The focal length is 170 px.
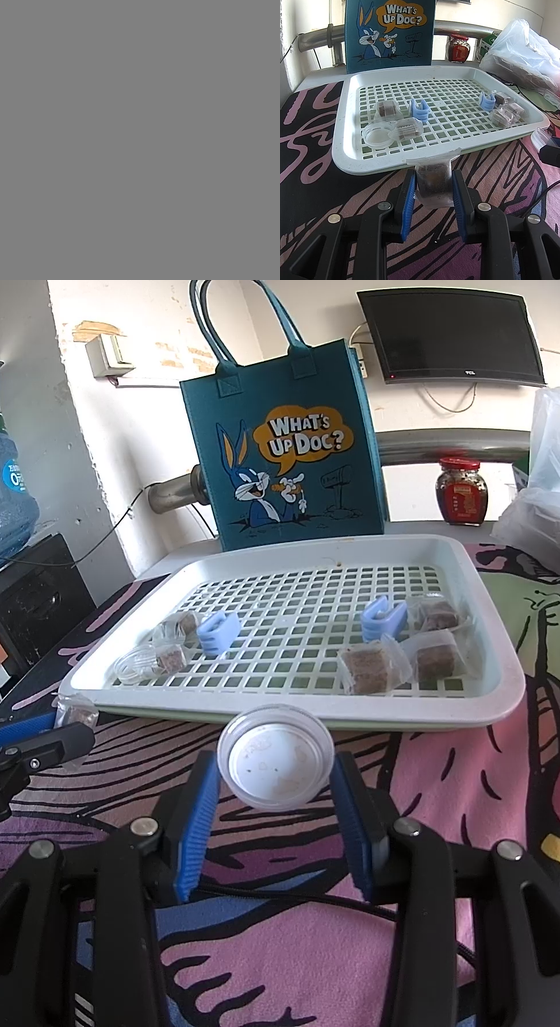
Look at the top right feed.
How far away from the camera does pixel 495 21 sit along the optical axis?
1436 millimetres

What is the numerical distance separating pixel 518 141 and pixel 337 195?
0.257 metres

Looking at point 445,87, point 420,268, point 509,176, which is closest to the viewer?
point 420,268

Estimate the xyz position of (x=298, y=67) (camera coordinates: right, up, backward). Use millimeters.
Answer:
(-385, 214, -384)

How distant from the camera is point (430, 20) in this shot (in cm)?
38.7

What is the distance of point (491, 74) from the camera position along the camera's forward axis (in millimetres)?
453

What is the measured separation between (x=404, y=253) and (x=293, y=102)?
0.356m

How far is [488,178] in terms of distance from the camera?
0.585 ft

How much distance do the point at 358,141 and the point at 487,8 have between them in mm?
1990

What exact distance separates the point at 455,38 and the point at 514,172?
505mm

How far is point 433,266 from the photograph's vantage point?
0.355 ft

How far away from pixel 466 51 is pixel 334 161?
0.553 m

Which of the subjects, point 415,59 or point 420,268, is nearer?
point 420,268

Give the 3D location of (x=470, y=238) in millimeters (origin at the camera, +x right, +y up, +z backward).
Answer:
(22, -45, -65)

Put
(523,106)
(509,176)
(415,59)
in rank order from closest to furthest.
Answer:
(509,176) → (523,106) → (415,59)

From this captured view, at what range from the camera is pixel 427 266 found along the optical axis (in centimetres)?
10.8

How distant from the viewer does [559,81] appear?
0.332 metres

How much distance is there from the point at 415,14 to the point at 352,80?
0.270m

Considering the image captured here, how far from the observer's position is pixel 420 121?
211mm

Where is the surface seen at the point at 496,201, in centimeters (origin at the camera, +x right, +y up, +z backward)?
(7.9, -6.6, -15.5)

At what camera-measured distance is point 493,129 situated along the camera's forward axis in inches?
8.98

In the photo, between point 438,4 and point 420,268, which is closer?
point 420,268

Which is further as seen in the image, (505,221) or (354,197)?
(354,197)
